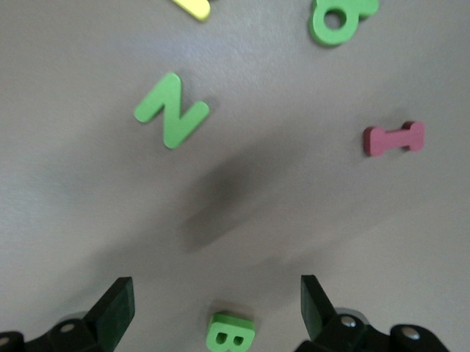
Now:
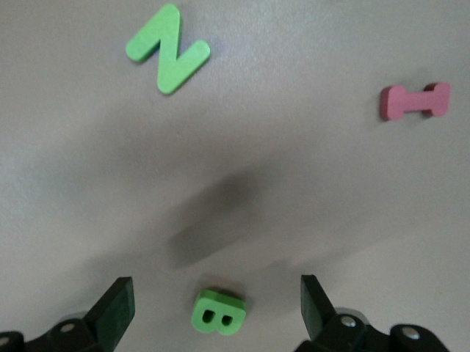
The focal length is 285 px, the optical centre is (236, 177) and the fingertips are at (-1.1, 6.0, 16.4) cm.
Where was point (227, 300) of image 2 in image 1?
[237, 322]
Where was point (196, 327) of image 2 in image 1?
[210, 348]
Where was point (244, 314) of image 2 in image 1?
[253, 334]
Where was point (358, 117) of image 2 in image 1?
[345, 154]
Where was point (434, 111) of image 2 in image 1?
[411, 147]
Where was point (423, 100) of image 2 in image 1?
[401, 138]
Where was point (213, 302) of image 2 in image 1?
[225, 325]
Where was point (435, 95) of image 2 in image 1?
[412, 133]
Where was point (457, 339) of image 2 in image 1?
[456, 339]
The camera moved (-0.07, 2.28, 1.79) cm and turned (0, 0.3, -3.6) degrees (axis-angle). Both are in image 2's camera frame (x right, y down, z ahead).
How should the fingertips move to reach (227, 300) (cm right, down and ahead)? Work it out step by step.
In image 1: (237, 322)
Lens distortion: small
With the camera's turn undone = (237, 322) rotated by (0, -0.3, 3.6) degrees = (226, 322)
Shift in y = 322 - 300 = 22 px
Pixels from centre = 322 - 177 = 145 px
Depth = (focal length · move down - pixels from centre · move ahead) / shift = (285 · 2.28 - 145 · 1.79) / 22 = (649.8 - 259.55) / 22 = 390.25 / 22 = 17.7 cm
Right of the camera = (x - centre x) · depth / focal length = (227 - 236) · 17.7 / 285 = -0.6 cm
Down from the camera = (y - centre y) · depth / focal length = (300 - 177) · 17.7 / 285 = 7.6 cm
From the fingertips = (right, down, depth) - fingertips = (-0.6, 7.6, 17.7) - (-1.1, 6.0, 16.4) = (0.5, 1.6, 1.3) cm
Between the fingers? no
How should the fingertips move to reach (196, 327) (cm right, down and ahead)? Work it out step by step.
In image 1: (210, 348)
Lens distortion: small
With the camera's turn undone = (210, 348) rotated by (0, -0.3, 3.6) degrees = (198, 346)
Shift in y = 346 - 327 = 19 px
Pixels from centre = 346 - 177 = 169 px
Depth = (focal length · move down - pixels from centre · move ahead) / shift = (285 · 2.28 - 169 · 1.79) / 19 = (649.8 - 302.51) / 19 = 347.29 / 19 = 18.3 cm
Right of the camera = (x - centre x) · depth / focal length = (196 - 236) · 18.3 / 285 = -2.6 cm
Down from the camera = (y - centre y) · depth / focal length = (327 - 177) · 18.3 / 285 = 9.6 cm
From the fingertips = (right, down, depth) - fingertips = (-2.6, 9.6, 18.3) - (-1.1, 6.0, 16.4) = (-1.5, 3.6, 1.9) cm
Between the fingers? no
